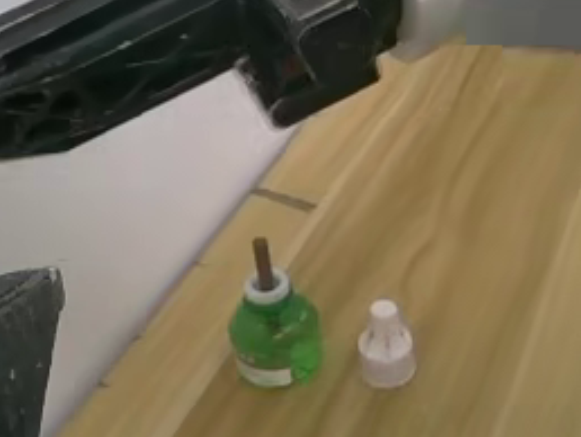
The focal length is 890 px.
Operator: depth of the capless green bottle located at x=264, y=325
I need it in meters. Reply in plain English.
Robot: The distance between the lens and the capless green bottle located at x=264, y=325 is 0.422 meters.
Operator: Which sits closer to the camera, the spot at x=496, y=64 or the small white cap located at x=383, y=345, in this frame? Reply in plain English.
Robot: In this photo, of the spot at x=496, y=64 and the small white cap located at x=383, y=345, the one closer to the camera is the small white cap located at x=383, y=345.
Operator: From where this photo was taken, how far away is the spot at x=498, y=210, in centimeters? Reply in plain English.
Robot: From the lens, the spot at x=498, y=210 is about 51.7 centimeters away.
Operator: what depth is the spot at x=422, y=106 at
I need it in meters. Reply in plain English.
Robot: In this image, the depth of the spot at x=422, y=106 is roughly 0.613 meters.
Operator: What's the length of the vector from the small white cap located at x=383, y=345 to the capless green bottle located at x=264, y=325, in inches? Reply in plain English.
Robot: The 3D distance between the small white cap located at x=383, y=345 and the capless green bottle located at x=264, y=325 comes to 2.2 inches.
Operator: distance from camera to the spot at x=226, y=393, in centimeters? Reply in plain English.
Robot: The depth of the spot at x=226, y=393 is 43.6 centimeters.
